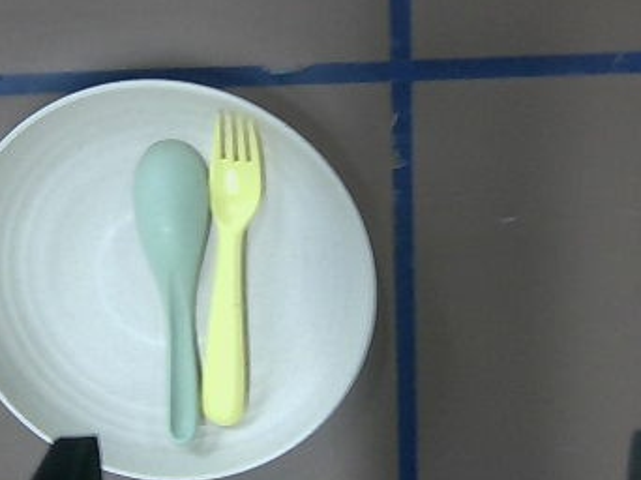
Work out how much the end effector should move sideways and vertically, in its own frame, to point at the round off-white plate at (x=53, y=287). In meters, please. The gripper should go 0.141 meters left and 0.041 meters down.
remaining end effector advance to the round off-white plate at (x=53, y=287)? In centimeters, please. Estimated 27.3 centimeters.
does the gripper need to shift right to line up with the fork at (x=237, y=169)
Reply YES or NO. NO
